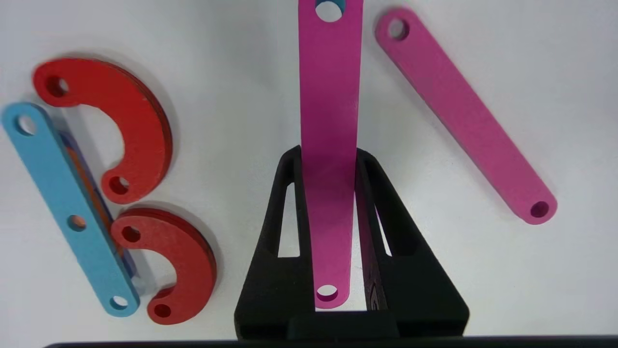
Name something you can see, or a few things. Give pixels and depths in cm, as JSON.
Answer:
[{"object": "slanted pink strip", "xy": [330, 121], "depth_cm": 11.1}]

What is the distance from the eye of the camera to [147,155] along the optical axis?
5.80 inches

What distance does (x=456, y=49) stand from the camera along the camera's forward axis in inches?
5.39

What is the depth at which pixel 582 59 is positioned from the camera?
13.7 centimetres

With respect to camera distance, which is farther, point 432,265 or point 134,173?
point 134,173

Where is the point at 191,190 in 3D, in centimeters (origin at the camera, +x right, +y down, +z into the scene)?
(-5.9, 1.0, 16.2)

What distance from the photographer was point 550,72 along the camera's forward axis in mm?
139

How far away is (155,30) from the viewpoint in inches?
5.43

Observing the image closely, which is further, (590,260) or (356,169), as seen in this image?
(590,260)

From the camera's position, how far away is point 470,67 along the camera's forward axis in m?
0.139

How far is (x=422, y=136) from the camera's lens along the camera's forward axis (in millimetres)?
150

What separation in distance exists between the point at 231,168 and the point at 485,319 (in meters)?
0.172

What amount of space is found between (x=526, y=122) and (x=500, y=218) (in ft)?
0.167

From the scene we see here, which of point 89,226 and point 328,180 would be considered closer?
point 328,180

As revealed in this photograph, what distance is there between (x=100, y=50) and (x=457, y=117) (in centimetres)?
16.6

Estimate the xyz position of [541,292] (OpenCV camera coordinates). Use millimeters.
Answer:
(135, 69, 177)

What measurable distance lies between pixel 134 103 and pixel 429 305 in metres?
0.140

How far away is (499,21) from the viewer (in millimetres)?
133
